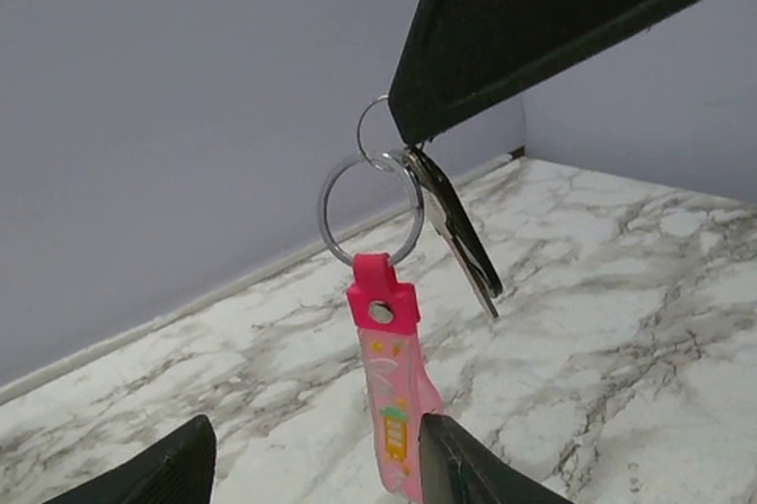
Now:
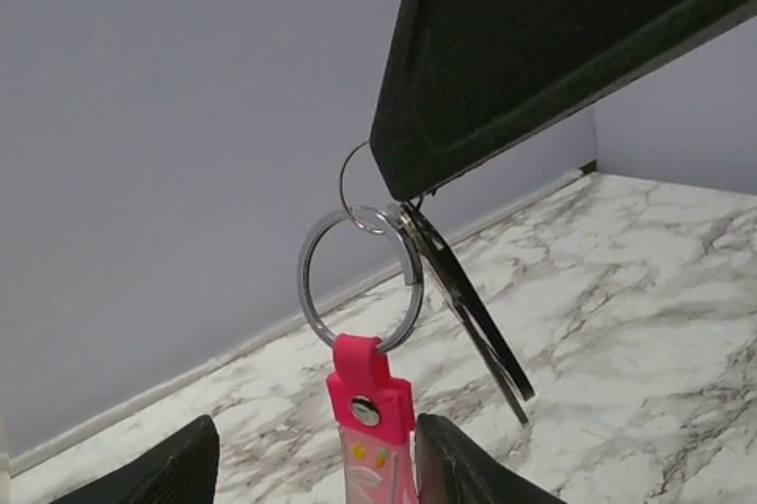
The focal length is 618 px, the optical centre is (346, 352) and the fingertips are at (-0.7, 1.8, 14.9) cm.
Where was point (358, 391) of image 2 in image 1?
[375, 297]
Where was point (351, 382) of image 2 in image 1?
[369, 290]
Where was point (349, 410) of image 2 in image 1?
[367, 314]
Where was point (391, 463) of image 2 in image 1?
[405, 350]
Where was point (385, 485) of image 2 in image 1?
[401, 369]
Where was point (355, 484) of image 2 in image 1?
[375, 373]
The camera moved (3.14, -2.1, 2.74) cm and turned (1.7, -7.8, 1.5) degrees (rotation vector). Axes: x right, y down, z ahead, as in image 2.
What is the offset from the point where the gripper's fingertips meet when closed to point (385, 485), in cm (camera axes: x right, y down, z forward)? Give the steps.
Match in image 1: (401, 369)
Lens distortion: small
Without the rotation = (401, 369) rotated by (-1.7, 7.8, -1.5) degrees = (488, 385)
Parallax in x = 488 − 385 = 103 px
Pixels from centre = 488 − 346 = 142 px
Depth = (focal length × move right − pixels from centre × move ahead) / parallax = (618 × 3.14 − 142 × 2.74) / 103 = (1940.52 − 389.08) / 103 = 1551.44 / 103 = 15.1 cm
Right of the camera = (x − centre x) × depth / focal length = (385 − 346) × 15.1 / 618 = 1.0 cm
Down from the camera = (y − centre y) × depth / focal length = (485 − 352) × 15.1 / 618 = 3.2 cm
From the fingertips = (right, down, depth) − fingertips = (1.0, 3.2, 15.1) − (-0.7, 1.8, 14.9) = (1.7, 1.4, 0.2) cm
If I closed now, would that point be between the fingertips? yes
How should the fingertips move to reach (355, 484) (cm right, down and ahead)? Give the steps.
Match in image 1: (375, 373)
Lens distortion: small
Without the rotation = (375, 373) rotated by (-1.7, 7.8, -1.5) degrees = (461, 390)
Parallax in x = 461 − 355 = 106 px
Pixels from centre = 461 − 346 = 115 px
Depth = (focal length × move right − pixels from centre × move ahead) / parallax = (618 × 3.14 − 115 × 2.74) / 106 = (1940.52 − 315.1) / 106 = 1625.42 / 106 = 15.3 cm
Right of the camera = (x − centre x) × depth / focal length = (355 − 346) × 15.3 / 618 = 0.2 cm
Down from the camera = (y − centre y) × depth / focal length = (484 − 352) × 15.3 / 618 = 3.3 cm
From the fingertips = (right, down, depth) − fingertips = (0.2, 3.3, 15.3) − (-0.7, 1.8, 14.9) = (0.9, 1.5, 0.4) cm
If I closed now, would that point be between the fingertips? maybe
